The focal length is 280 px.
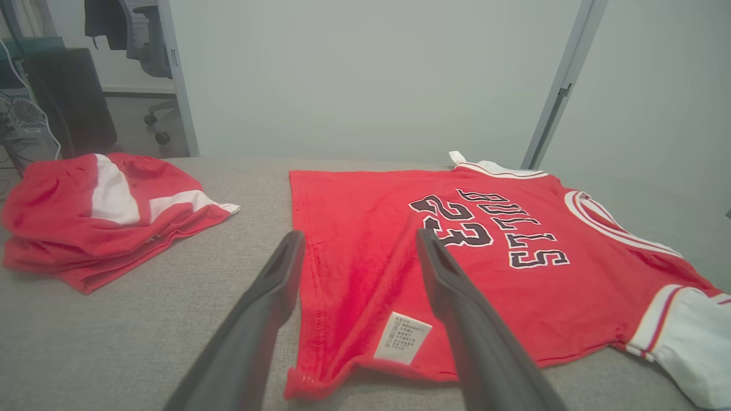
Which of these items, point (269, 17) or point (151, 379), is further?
point (269, 17)

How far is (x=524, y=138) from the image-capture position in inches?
31.60

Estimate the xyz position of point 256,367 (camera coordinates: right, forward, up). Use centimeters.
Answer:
(-2.4, 6.3, -3.8)

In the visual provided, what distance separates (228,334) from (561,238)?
349 mm

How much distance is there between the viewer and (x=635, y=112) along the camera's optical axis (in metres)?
0.793

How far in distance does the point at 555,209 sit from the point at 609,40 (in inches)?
25.70

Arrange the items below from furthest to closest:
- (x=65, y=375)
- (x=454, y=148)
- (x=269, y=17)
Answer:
(x=454, y=148), (x=269, y=17), (x=65, y=375)

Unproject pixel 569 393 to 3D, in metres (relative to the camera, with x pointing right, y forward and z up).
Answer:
(0.138, 0.181, -0.130)

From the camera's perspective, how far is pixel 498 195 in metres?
0.392

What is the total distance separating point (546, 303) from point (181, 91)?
827mm

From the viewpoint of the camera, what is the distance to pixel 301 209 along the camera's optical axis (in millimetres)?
323

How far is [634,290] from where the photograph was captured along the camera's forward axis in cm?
24.0

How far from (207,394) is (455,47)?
0.763 meters

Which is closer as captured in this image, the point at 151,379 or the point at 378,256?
the point at 151,379

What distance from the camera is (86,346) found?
17.9cm

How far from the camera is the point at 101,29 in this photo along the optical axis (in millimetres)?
1399

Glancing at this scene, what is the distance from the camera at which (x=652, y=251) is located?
0.940 ft

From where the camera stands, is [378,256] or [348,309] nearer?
[348,309]

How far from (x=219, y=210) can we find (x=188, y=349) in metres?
0.144

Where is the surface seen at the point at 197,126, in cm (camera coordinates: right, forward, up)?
(-43.3, 73.3, 18.8)

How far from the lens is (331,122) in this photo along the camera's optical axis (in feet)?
2.407

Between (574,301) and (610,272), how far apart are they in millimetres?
65

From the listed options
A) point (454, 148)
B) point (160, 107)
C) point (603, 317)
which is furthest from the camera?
point (160, 107)
